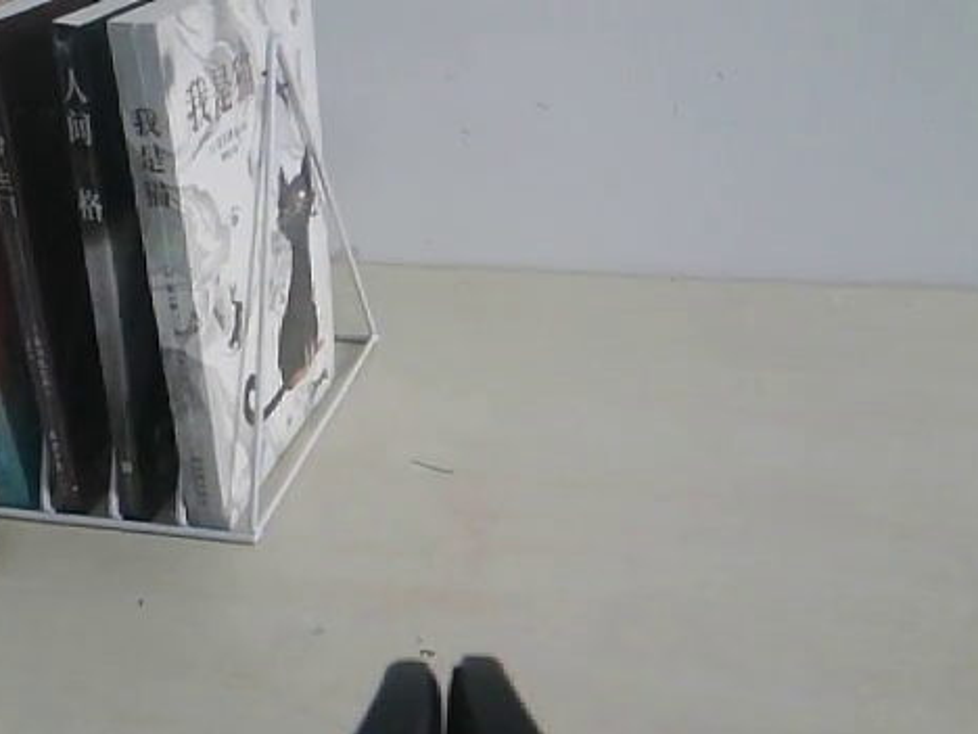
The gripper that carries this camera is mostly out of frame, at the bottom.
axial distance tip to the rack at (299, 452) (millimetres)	375
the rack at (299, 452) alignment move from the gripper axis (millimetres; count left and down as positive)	[69, 102]
